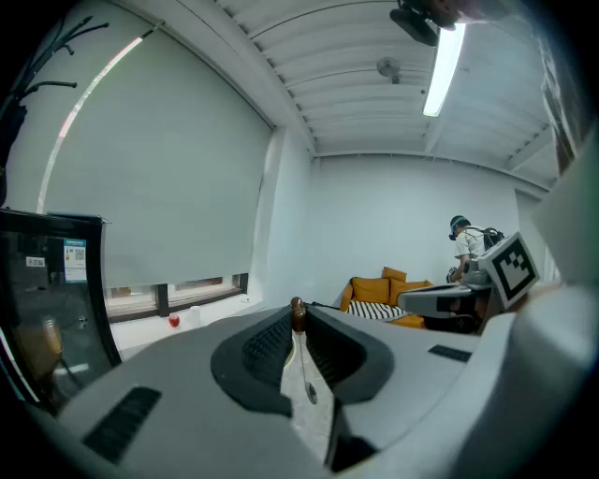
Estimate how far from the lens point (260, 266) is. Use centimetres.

Around 154.6 centimetres.

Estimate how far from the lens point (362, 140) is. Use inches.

I'd say 79.9 inches.

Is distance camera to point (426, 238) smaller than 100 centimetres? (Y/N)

N

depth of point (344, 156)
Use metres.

2.332 metres or so.

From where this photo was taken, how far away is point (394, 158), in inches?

Around 78.5 inches.

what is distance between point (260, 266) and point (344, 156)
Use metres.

Roughly 2.369 metres in a straight line.

